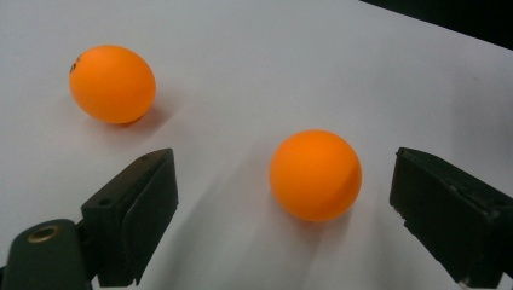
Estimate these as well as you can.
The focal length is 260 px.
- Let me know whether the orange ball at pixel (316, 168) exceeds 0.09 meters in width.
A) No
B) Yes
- A
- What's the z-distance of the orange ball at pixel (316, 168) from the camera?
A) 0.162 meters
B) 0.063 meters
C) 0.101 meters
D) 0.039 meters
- C
